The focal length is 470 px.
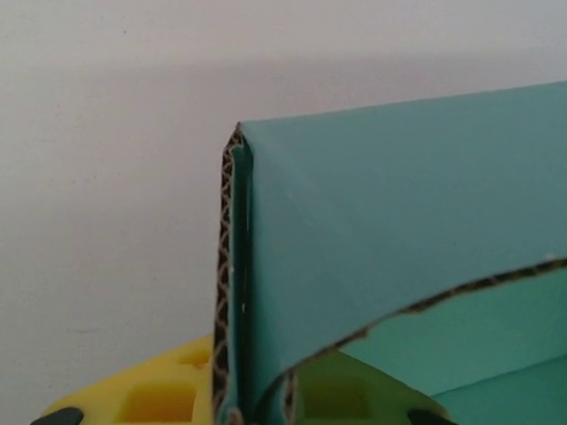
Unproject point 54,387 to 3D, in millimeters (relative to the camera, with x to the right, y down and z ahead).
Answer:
(-67, 51, 135)

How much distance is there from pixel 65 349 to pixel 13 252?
35mm

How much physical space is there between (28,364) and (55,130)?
0.259 ft

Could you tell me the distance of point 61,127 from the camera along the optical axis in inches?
6.40

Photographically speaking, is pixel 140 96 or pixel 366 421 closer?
pixel 366 421

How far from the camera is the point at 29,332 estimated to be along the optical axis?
138mm

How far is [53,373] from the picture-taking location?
0.14 m

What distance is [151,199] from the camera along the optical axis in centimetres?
16.3

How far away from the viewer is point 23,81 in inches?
6.47

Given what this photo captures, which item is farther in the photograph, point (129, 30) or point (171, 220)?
point (129, 30)

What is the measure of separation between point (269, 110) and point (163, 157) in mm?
48

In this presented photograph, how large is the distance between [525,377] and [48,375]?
0.484 ft

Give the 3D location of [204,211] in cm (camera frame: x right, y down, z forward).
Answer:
(-2.8, -0.1, 16.7)

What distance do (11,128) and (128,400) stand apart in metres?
0.13

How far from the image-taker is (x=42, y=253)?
0.480 feet

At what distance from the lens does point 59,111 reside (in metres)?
0.16

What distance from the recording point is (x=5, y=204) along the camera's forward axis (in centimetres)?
14.8

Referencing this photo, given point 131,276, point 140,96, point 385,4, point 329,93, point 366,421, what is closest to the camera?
point 366,421

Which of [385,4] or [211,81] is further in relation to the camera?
[385,4]

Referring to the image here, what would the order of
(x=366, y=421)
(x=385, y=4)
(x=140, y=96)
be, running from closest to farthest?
(x=366, y=421) < (x=140, y=96) < (x=385, y=4)

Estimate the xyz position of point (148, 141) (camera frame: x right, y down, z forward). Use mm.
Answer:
(-50, -26, 170)

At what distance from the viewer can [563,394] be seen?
0.527ft

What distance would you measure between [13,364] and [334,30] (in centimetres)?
18.3
